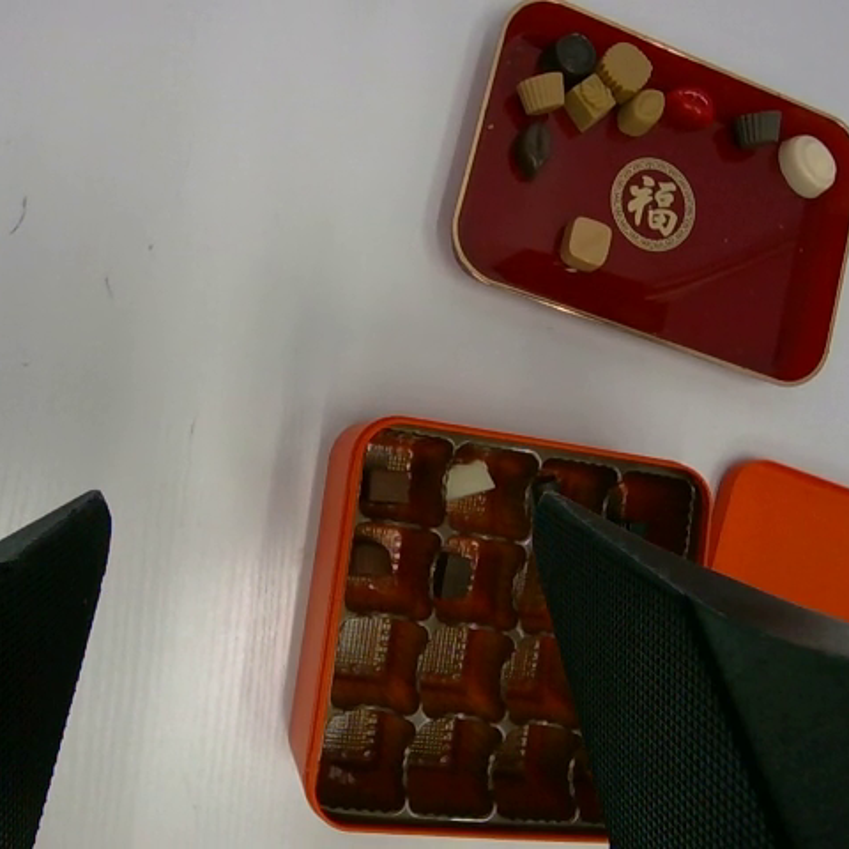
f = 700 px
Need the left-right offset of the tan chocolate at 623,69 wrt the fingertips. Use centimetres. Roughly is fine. 17 centimetres right.
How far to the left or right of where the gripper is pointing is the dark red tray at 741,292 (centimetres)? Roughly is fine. 25 centimetres right.
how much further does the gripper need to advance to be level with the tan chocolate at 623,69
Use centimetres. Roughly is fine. Approximately 32 centimetres.
